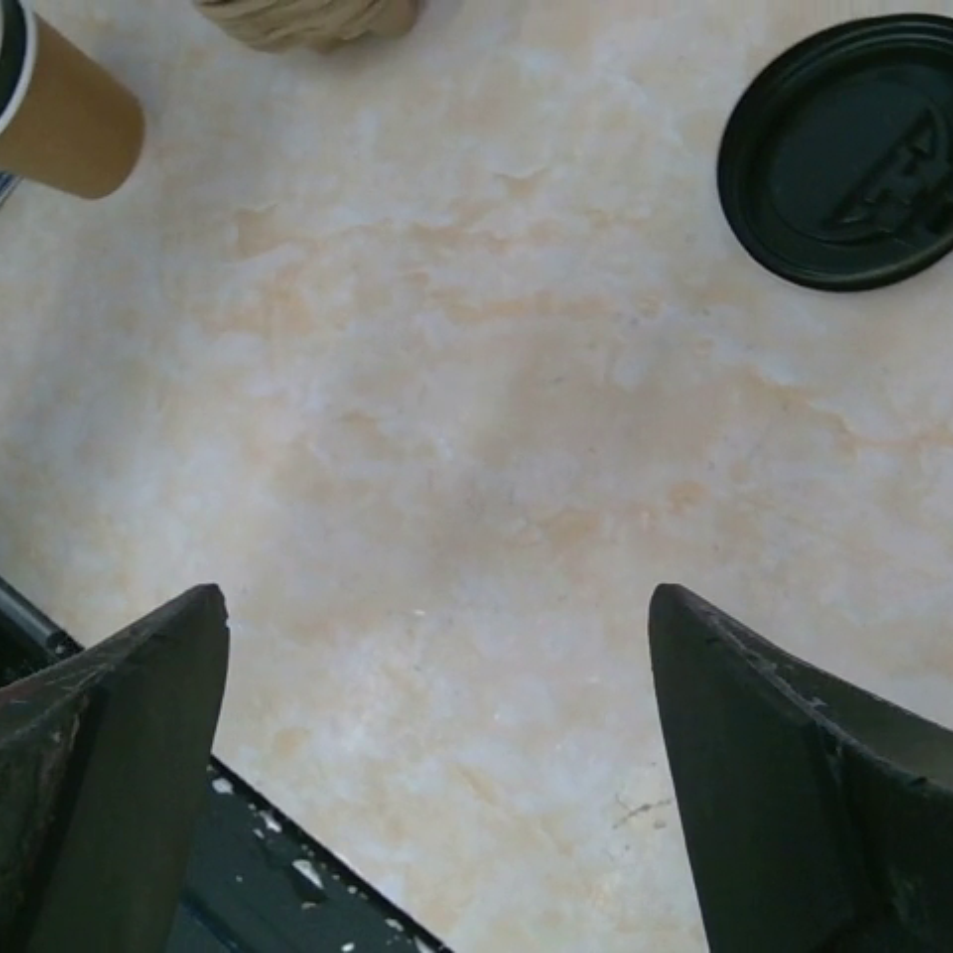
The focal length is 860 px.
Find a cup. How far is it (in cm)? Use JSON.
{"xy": [66, 130], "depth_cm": 45.4}
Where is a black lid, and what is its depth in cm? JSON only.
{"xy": [872, 134], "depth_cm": 29.3}
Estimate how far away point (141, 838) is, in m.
0.11
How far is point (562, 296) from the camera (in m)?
0.36
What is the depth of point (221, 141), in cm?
46.6
